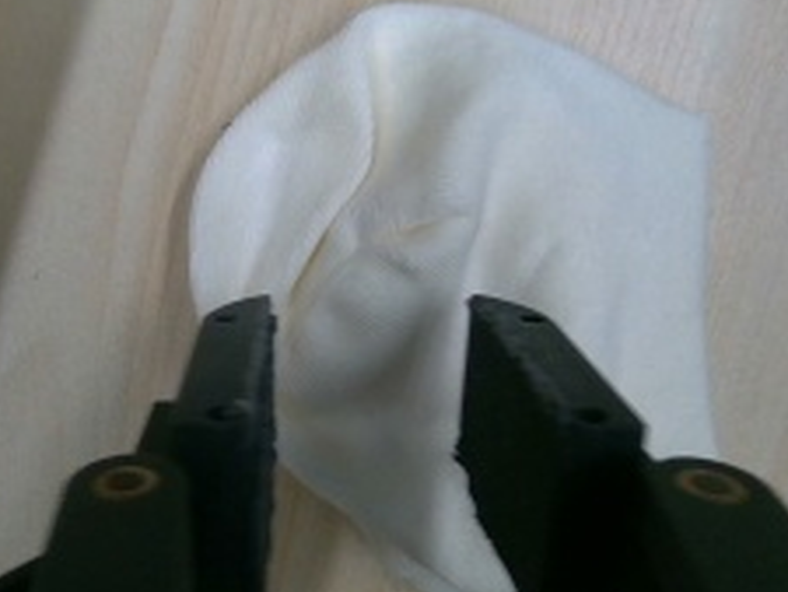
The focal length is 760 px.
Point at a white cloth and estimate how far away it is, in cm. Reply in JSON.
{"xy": [446, 166], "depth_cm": 10.6}
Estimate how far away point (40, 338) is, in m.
0.128
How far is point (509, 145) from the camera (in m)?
0.108
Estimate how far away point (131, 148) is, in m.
0.127
